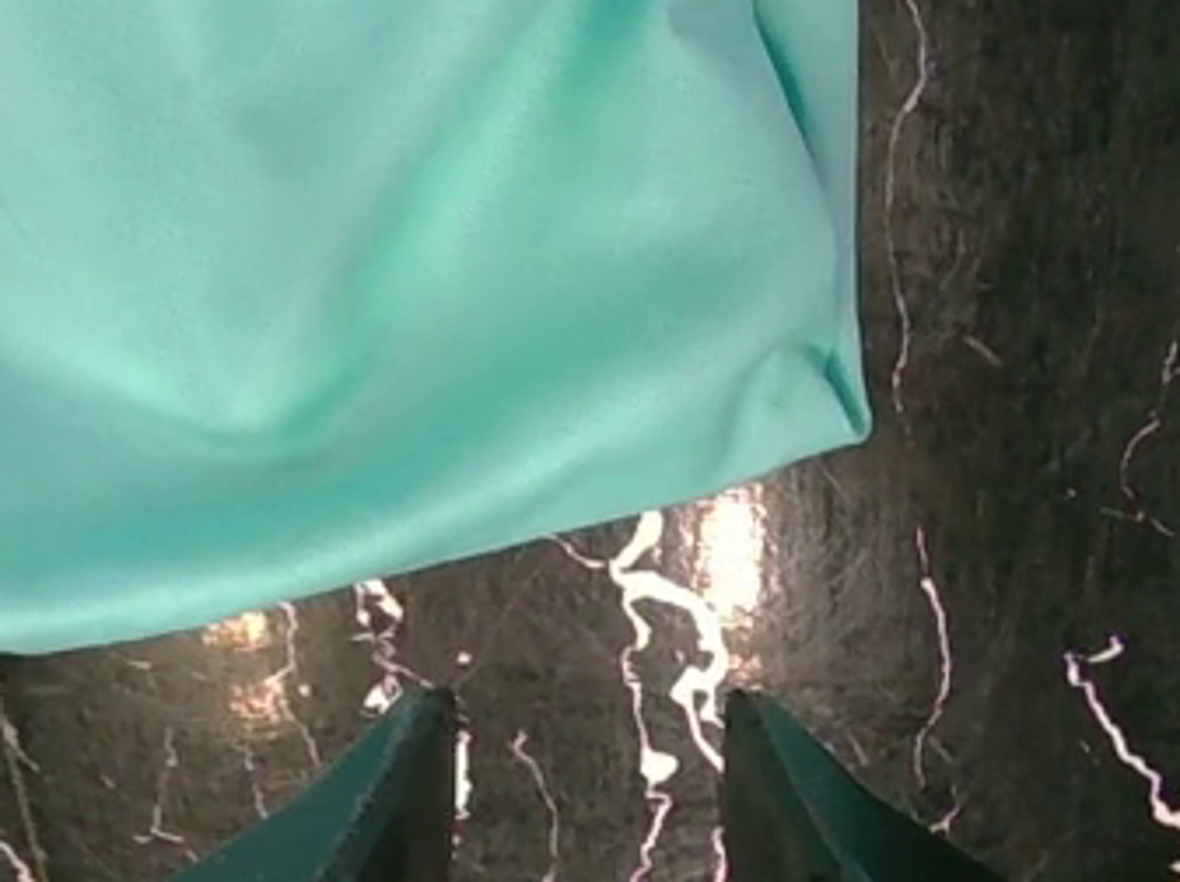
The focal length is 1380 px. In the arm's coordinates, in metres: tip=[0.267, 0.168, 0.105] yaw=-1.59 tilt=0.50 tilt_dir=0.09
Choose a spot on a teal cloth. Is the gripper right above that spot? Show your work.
Teal cloth: pixel (106, 166)
Going straight down, the gripper lands at: (613, 506)
Gap right in the image ≈ -0.072 m
Gap up in the image ≈ 0.053 m
Image right, in the arm's axes = (cos(yaw), sin(yaw)) = (cos(-1.59), sin(-1.59)) = (-0.019, -1.000)
Image up, in the arm's axes = (-sin(yaw), cos(yaw)) = (1.000, -0.019)
Move = gap right × image right + gap up × image up = -0.072 × (-0.019, -1.000) + 0.053 × (1.000, -0.019) = (0.054, 0.071) m
New position = tip + move = (0.267, 0.168) + (0.054, 0.071) = (0.321, 0.239) m
Distance to move = √(0.054² + 0.071²) = 0.089 m
Lined up (within 0.02 m)? 0.089 ≥ 0.02, so no
